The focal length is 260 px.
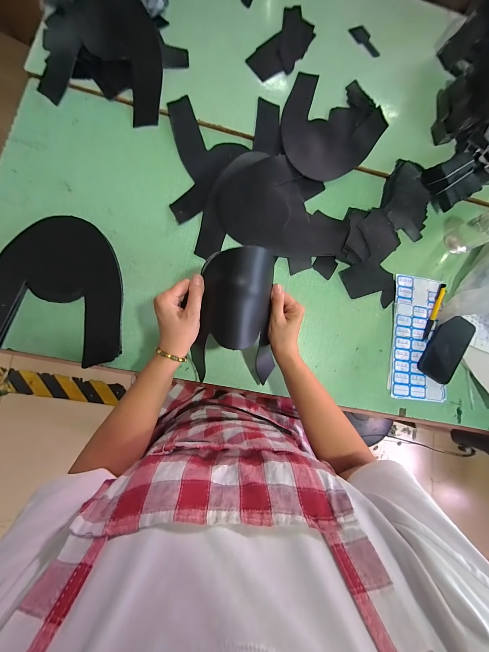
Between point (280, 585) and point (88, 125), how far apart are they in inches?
29.15

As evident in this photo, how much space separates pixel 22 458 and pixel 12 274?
3.436 ft

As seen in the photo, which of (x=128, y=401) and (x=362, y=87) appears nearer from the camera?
(x=128, y=401)

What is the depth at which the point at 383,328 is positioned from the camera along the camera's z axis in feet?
1.790

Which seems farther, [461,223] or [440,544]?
[461,223]

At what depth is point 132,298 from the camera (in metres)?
0.485

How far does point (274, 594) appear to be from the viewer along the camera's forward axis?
16.6cm

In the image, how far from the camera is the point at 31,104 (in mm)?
495

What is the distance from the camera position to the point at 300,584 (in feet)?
0.559

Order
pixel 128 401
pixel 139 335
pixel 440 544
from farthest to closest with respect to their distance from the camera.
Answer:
pixel 139 335 → pixel 128 401 → pixel 440 544

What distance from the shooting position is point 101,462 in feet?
1.110

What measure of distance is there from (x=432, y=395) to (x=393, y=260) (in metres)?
0.297

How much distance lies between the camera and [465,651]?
0.144 meters

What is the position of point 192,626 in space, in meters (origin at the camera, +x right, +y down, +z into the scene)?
(-0.031, 0.180, 0.155)

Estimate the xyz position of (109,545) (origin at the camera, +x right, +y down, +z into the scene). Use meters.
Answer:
(-0.099, 0.162, 0.190)

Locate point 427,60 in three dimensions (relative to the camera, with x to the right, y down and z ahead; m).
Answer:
(0.446, -0.648, 0.628)

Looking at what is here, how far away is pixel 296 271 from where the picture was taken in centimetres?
53.5

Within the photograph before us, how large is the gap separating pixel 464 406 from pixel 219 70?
889mm

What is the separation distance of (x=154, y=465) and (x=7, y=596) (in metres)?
0.116

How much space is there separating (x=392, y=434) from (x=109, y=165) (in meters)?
1.531

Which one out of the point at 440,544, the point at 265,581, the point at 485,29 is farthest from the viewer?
the point at 485,29

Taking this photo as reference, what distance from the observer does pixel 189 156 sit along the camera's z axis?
0.529 meters

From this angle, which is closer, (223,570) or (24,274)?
(223,570)
